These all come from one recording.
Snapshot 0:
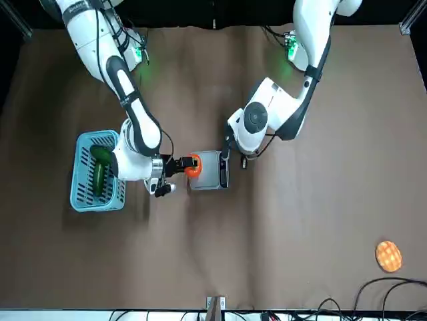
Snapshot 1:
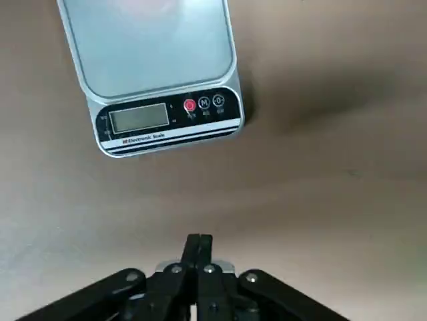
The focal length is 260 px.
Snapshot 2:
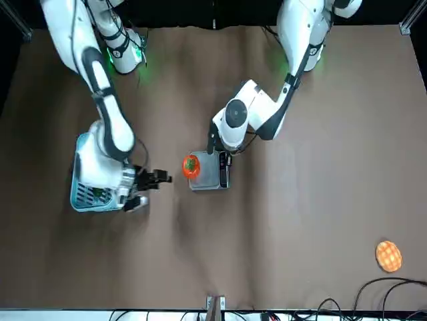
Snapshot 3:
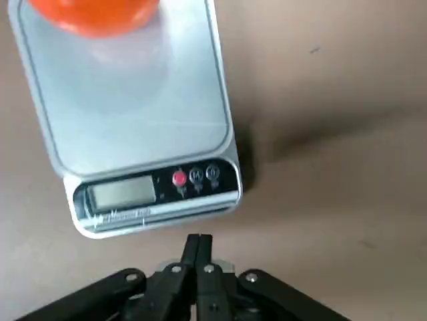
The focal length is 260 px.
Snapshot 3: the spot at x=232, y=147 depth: 22.8cm
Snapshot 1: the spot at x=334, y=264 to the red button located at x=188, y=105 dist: 26.7cm
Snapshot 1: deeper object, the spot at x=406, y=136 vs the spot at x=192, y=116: The spot at x=406, y=136
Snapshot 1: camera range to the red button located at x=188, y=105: 25.8cm
